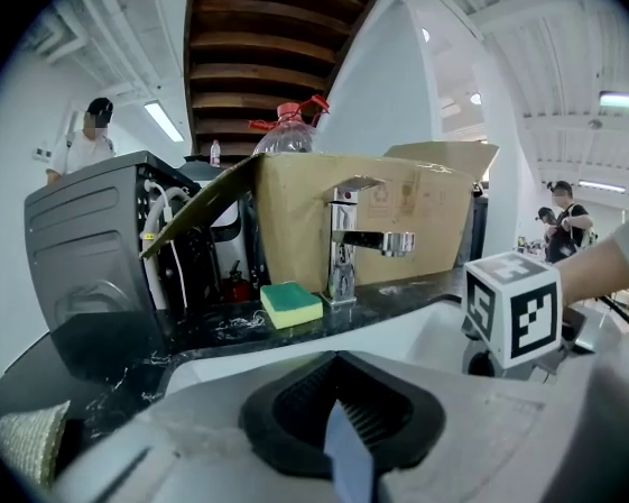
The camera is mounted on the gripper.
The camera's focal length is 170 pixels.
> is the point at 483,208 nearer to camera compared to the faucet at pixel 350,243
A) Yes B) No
B
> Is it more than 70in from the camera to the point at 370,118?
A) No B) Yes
A
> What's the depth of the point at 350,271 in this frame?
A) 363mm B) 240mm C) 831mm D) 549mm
B
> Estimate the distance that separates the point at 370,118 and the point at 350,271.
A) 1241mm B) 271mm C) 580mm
A
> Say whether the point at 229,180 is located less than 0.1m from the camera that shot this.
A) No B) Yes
A
